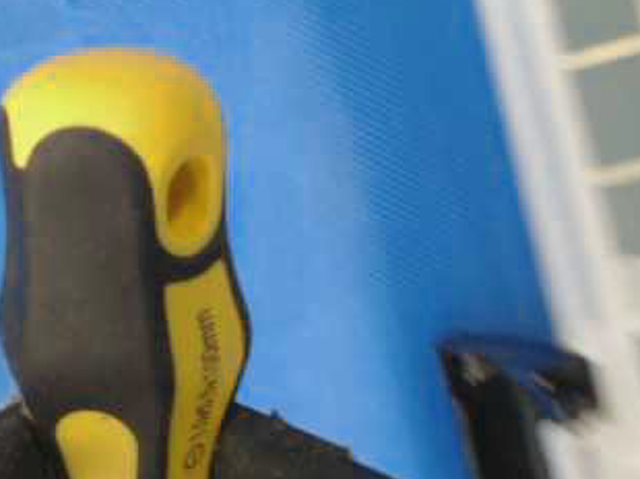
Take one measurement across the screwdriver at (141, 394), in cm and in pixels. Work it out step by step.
True size ≈ 2.1 cm
Edge pixels: (19, 394), (234, 394)
Size in the image = 234 - 19 = 215 px
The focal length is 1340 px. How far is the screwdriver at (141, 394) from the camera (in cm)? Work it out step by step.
Distance = focal length × true size / size in the image = 1340 × 2.1 / 215 = 13.1 cm
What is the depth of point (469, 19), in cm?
26.1
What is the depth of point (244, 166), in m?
0.268
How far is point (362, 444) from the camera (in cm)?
27.3
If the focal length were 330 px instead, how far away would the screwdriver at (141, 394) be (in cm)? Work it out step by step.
Distance = focal length × true size / size in the image = 330 × 2.1 / 215 = 3.2 cm
